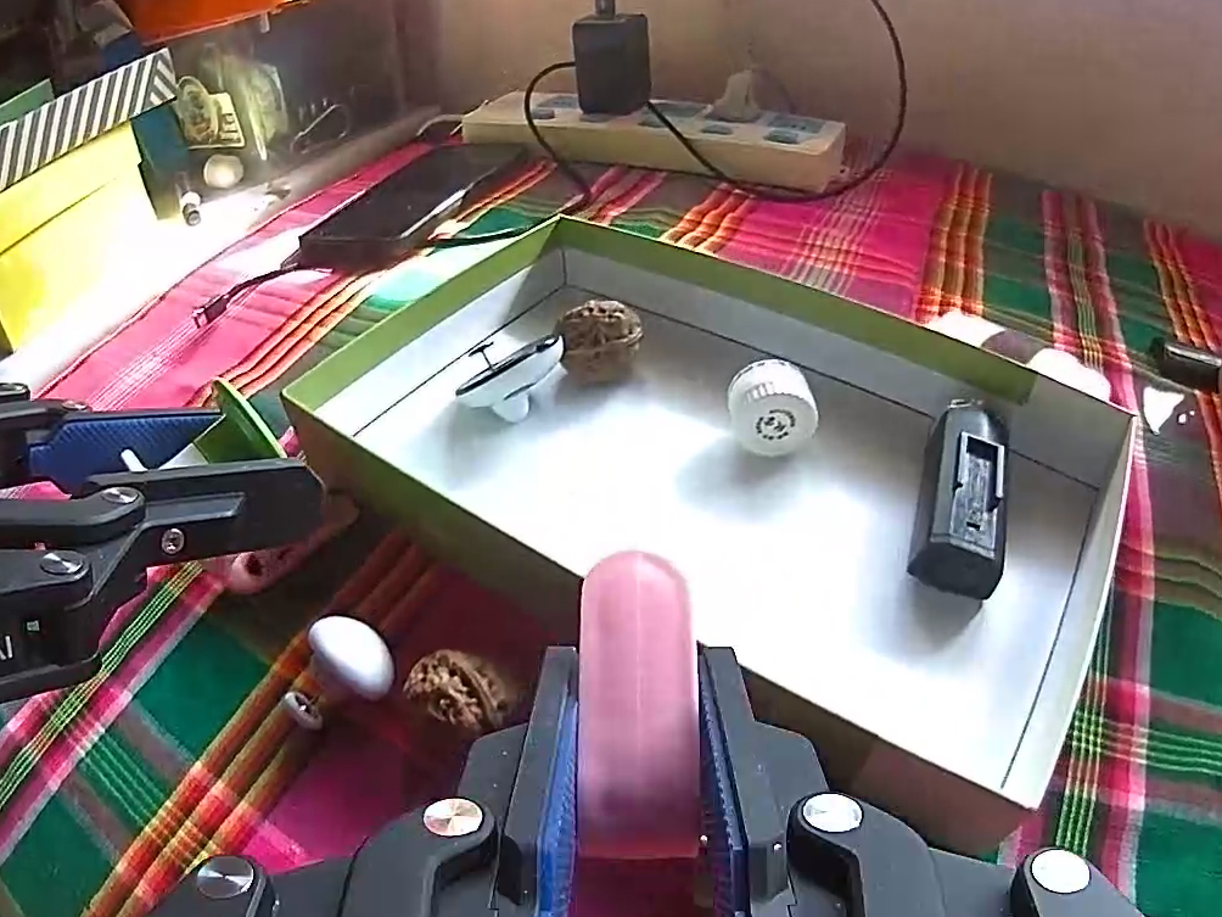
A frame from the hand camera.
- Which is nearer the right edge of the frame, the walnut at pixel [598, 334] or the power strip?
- the power strip
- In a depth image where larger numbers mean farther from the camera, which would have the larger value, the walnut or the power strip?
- the power strip
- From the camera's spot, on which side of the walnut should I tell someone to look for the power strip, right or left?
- right
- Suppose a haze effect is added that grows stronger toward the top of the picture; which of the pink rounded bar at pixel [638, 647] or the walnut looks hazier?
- the walnut
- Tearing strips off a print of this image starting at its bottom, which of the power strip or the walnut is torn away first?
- the walnut
